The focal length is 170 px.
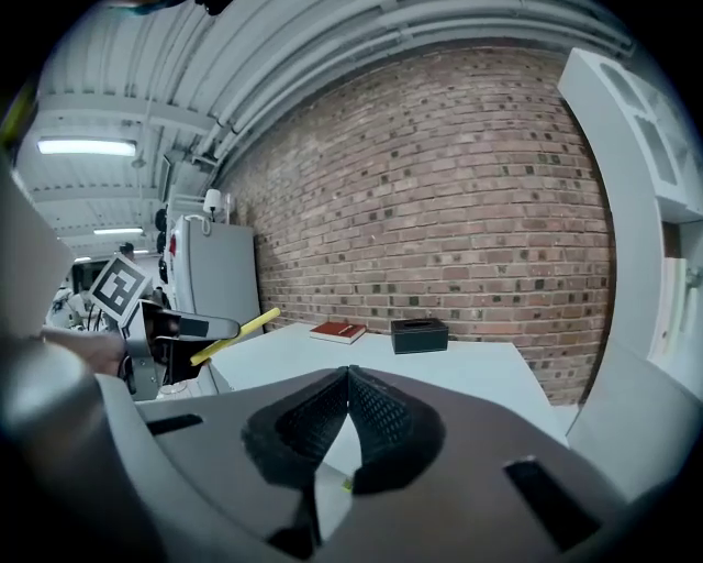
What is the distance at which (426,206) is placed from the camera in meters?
0.63

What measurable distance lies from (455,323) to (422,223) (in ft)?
1.46

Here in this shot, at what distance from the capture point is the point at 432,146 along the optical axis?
576 mm

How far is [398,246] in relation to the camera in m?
0.72

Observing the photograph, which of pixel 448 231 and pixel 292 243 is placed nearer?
pixel 448 231

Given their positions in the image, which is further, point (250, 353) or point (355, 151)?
point (355, 151)

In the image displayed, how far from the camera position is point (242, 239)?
3.583 ft

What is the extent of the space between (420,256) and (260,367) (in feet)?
2.53

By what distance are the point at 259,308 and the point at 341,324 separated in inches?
34.15

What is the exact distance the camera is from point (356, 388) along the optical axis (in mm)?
92

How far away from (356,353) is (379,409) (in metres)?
0.59

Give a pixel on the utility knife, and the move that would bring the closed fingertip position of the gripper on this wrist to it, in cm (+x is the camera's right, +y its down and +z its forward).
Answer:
(255, 324), offset (-13.4, 0.8, 11.2)

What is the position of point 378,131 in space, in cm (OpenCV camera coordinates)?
(13.7, -78.8, 68.2)

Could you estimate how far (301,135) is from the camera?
93.7 centimetres

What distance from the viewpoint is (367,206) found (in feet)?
2.51

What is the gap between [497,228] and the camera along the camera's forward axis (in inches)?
19.87

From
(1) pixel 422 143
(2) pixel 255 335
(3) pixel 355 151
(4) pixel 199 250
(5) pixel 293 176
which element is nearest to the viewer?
(1) pixel 422 143

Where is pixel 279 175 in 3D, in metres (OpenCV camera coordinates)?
(-0.548, -0.813, 1.071)
